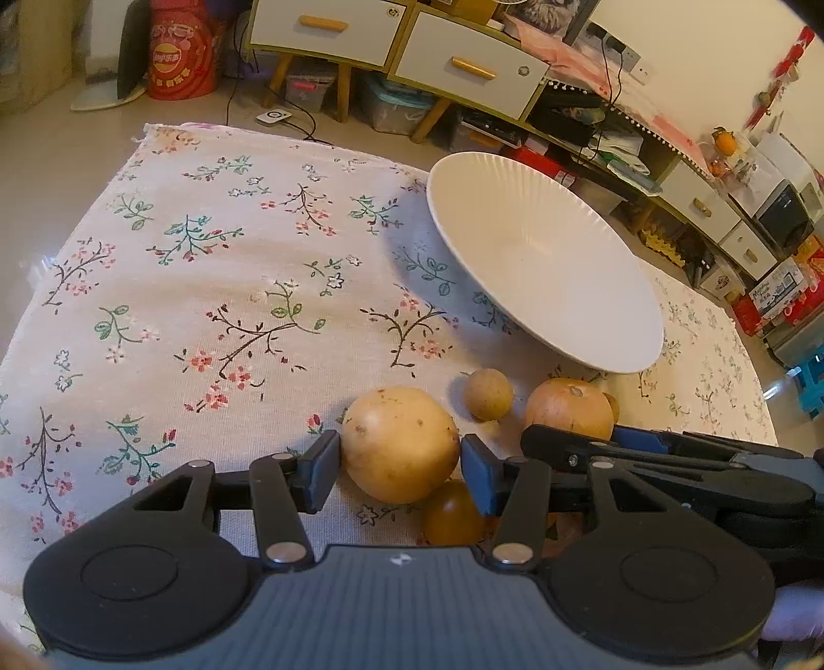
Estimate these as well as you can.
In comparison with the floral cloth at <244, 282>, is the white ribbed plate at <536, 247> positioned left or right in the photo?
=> Right.
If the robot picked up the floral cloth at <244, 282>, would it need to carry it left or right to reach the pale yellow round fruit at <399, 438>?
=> Right.
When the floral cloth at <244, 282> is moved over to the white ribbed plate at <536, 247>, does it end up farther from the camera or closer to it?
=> Farther.
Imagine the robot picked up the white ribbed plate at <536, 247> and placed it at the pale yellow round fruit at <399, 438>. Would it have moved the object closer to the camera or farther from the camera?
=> Closer.
